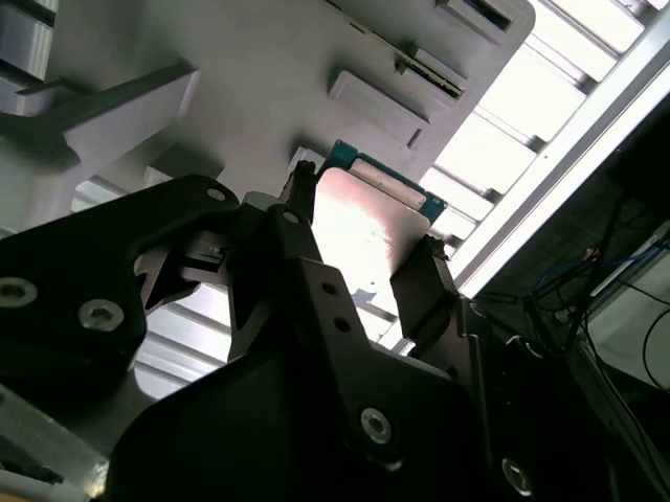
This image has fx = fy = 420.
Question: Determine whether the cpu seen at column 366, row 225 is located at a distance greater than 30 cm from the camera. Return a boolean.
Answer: False

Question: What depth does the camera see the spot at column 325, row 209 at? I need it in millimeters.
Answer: Somewhere near 140 mm.

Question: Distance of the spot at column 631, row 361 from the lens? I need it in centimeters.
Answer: Somewhere near 127.5 cm.

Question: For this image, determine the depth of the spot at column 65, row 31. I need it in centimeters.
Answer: That's 22.1 cm.

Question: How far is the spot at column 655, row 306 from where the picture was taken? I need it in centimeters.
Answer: Roughly 115.4 cm from the viewpoint.

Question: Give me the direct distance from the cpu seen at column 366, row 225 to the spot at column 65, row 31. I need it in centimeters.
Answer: Estimated: 20.6 cm.

